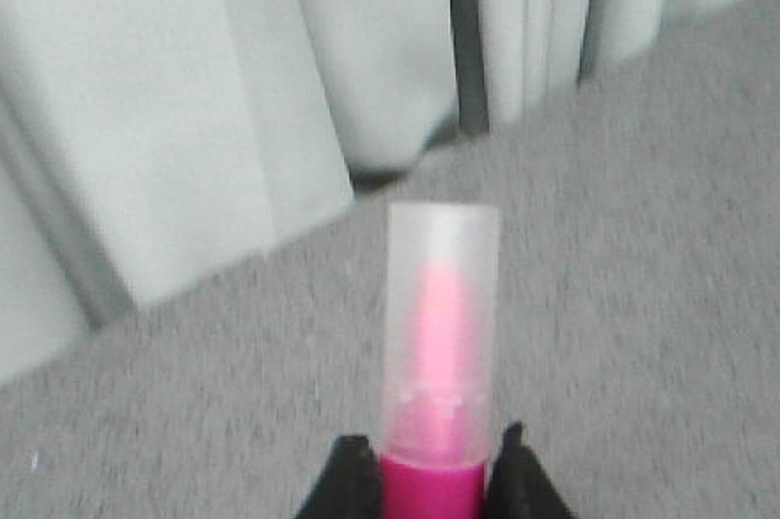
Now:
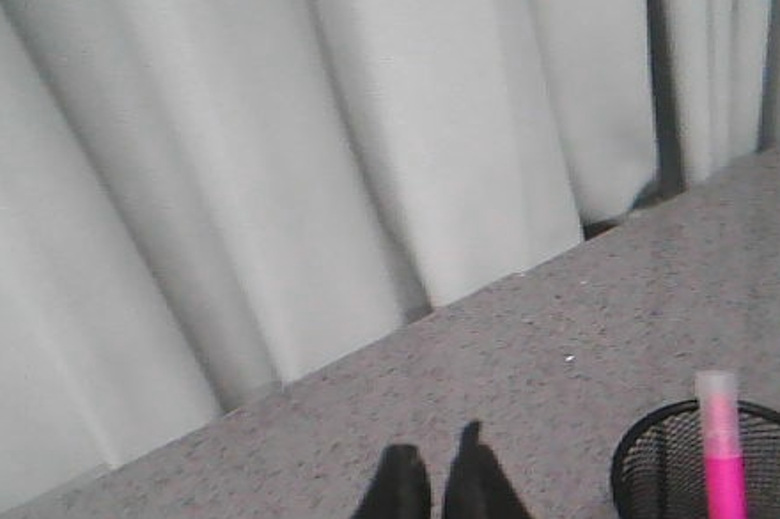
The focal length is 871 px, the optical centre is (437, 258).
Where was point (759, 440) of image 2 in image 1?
out of view
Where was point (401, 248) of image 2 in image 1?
[68, 230]
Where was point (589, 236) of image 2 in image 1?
[362, 194]
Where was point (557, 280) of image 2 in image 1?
[310, 266]
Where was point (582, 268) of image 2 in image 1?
[348, 247]
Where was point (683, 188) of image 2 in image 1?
[485, 125]
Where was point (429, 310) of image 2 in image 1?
[125, 312]
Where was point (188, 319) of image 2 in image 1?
out of view
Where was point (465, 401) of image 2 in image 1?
[156, 471]
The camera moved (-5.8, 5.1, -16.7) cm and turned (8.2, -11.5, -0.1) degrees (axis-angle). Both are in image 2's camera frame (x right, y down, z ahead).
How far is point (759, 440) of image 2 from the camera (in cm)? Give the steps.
Same point in image 1: out of view, so can't triangulate
Depth ≈ 36.5 cm
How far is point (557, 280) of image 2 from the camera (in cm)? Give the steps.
Same point in image 1: (310, 266)
Lens distortion: small
With the camera's turn undone = (310, 266) rotated by (-8.2, 11.5, 0.1) degrees = (485, 391)
Parallax in y = 391 - 280 = 111 px
Pixels from centre = 391 - 258 = 133 px
Depth = (focal length · move down - pixels from centre · move ahead) / parallax = (871 · 5.1 - 133 · (-16.7)) / 111 = (4442.1 - (-2221.1)) / 111 = 6663.2 / 111 = 60.0 cm
